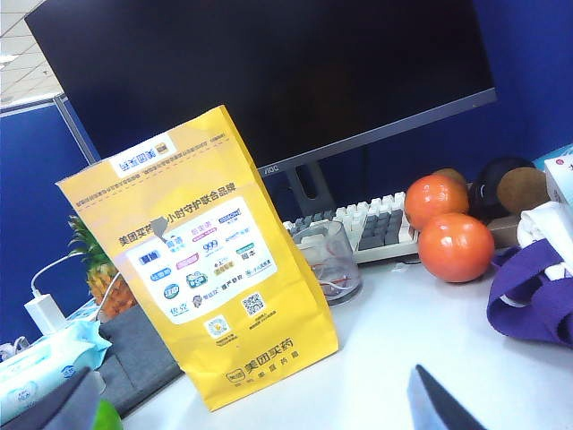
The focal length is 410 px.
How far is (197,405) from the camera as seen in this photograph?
44.8cm

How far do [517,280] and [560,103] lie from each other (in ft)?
1.19

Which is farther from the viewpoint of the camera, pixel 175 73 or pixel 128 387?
pixel 175 73

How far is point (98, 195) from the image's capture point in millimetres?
350

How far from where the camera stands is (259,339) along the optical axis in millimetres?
413

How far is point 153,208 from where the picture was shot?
0.36 meters

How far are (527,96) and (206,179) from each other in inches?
19.05

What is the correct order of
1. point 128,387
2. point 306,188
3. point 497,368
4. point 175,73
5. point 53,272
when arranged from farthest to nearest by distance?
point 53,272
point 306,188
point 175,73
point 128,387
point 497,368

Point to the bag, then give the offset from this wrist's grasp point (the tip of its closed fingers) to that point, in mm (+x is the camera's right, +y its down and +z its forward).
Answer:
(201, 270), offset (-75, 16, 287)

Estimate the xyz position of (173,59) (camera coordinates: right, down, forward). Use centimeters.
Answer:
(-17.2, -22.3, 59.3)

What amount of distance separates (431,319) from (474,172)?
0.32 m

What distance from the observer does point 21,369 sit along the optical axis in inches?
22.10

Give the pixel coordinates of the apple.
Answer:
(108, 417)

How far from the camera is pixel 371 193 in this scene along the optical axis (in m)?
0.71

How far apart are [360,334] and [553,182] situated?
0.24 metres

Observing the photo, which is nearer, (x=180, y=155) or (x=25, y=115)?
(x=180, y=155)

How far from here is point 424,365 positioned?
36.8 centimetres

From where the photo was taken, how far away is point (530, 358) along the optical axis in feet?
1.08

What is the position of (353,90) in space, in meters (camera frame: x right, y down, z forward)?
(0.079, -0.159, 0.526)
